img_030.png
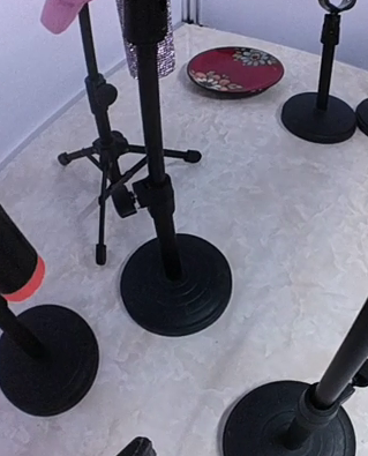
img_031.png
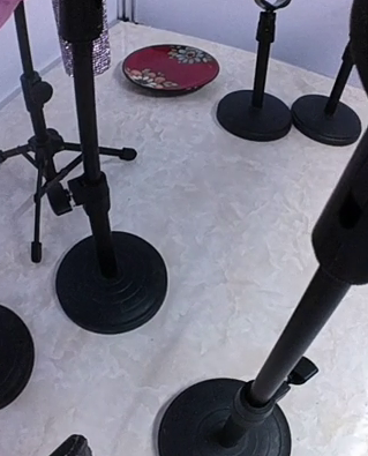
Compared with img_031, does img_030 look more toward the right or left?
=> left
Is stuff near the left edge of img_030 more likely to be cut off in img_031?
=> yes
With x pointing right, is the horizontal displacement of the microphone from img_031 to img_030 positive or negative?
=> positive
